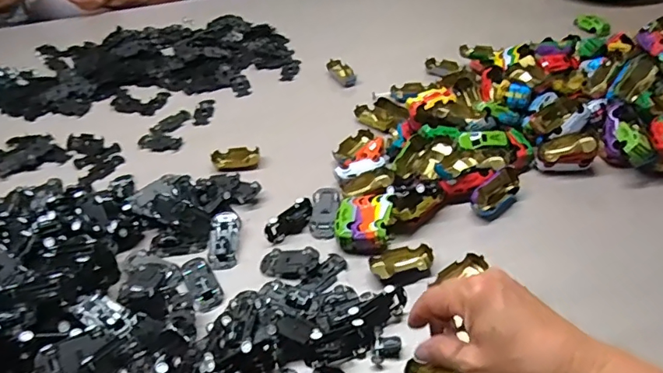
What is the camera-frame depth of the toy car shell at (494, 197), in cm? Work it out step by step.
Opposite edges: (472, 210), (518, 174)
Actual size across the line of sight ≈ 6.5 cm
Size in the image = sqrt((518 - 472)^2 + (210 - 174)^2) = 58 px
Focal length ≈ 490 px
Depth = focal length * actual size / size in the image = 490 * 6.5 / 58 = 54.9 cm
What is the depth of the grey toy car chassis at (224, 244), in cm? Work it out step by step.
Opposite edges: (226, 211), (221, 270)
Actual size across the line of sight ≈ 6.6 cm
Size in the image = sqrt((226 - 221)^2 + (270 - 211)^2) = 59 px
Depth = focal length * actual size / size in the image = 490 * 6.6 / 59 = 54.8 cm
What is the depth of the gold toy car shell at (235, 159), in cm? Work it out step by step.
Opposite edges: (211, 161), (260, 156)
Actual size across the line of sight ≈ 6.6 cm
Size in the image = sqrt((260 - 211)^2 + (161 - 156)^2) = 49 px
Depth = focal length * actual size / size in the image = 490 * 6.6 / 49 = 66.0 cm
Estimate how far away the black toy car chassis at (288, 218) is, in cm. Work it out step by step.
Opposite edges: (266, 239), (312, 205)
Actual size across the line of sight ≈ 6.3 cm
Size in the image = sqrt((312 - 266)^2 + (239 - 205)^2) = 57 px
Depth = focal length * actual size / size in the image = 490 * 6.3 / 57 = 54.2 cm
